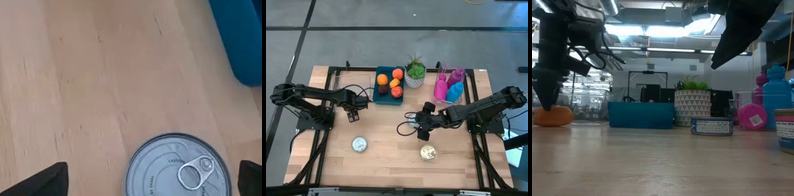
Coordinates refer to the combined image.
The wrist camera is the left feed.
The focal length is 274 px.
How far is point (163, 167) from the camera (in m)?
0.216
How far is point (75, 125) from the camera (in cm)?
25.0
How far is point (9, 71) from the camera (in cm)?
25.9
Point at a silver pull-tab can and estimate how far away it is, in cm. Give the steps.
Location: (178, 186)
Edges: (124, 189), (230, 189)
Size in pixels = 230 - 124 = 106 px
True size ≈ 8.2 cm
Depth = focal length · true size / size in pixels = 274 · 8.2 / 106 = 21.2 cm
